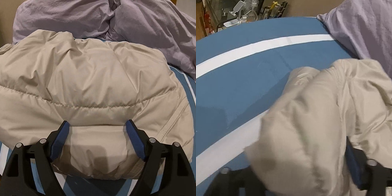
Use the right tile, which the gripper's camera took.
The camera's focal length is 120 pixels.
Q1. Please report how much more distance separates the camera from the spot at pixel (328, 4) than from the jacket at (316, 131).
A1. Around 39.2 centimetres.

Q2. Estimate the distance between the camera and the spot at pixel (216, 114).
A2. Around 13.5 centimetres.

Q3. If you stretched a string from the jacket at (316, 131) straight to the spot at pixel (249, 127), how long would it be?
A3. Around 9.6 centimetres.

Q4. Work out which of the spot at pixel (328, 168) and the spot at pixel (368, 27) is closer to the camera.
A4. The spot at pixel (328, 168).

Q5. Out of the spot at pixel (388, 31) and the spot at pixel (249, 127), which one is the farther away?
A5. The spot at pixel (388, 31).

